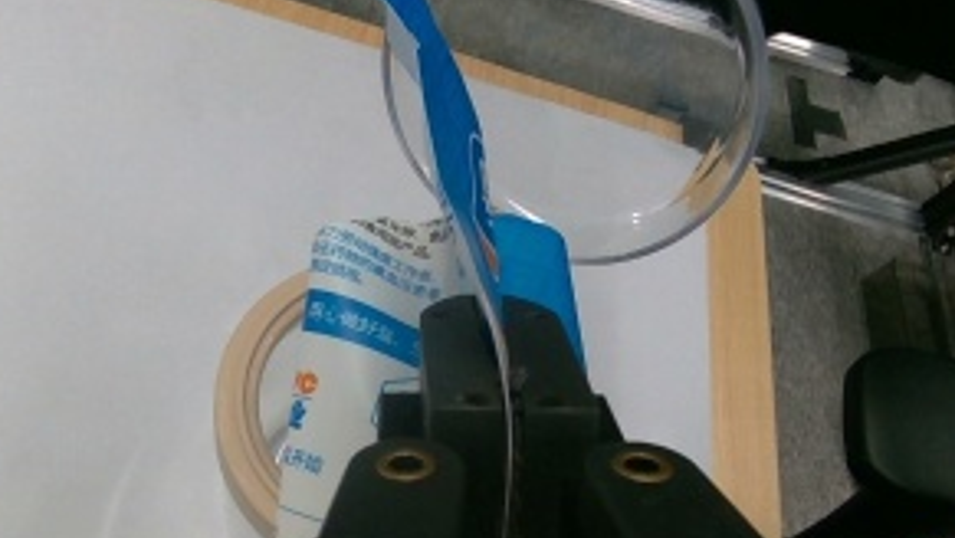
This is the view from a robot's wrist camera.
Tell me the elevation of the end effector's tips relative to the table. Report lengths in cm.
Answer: 15.6 centimetres.
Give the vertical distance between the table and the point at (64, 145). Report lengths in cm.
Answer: 0.0 centimetres.
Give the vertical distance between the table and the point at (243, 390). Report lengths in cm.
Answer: 9.5 centimetres.
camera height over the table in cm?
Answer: 24.8 centimetres.
